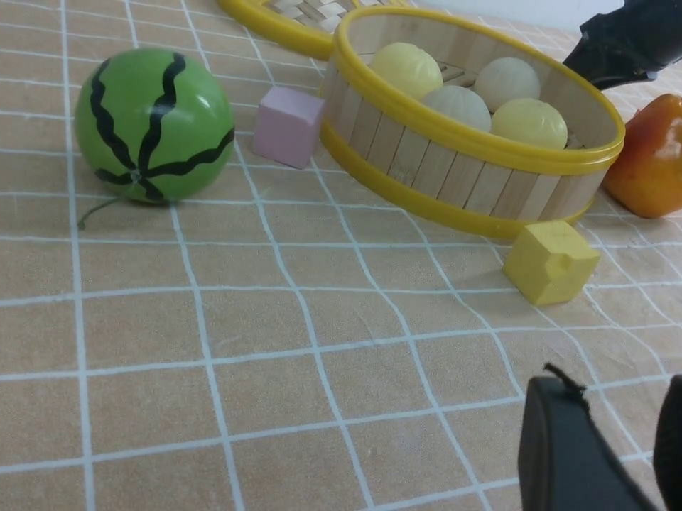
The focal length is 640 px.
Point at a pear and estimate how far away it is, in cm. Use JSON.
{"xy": [663, 141], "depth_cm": 46.9}
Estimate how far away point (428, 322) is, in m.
0.328
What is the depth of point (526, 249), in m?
0.369
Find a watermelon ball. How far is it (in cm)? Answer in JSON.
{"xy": [152, 124], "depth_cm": 28.5}
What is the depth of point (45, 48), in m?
0.420
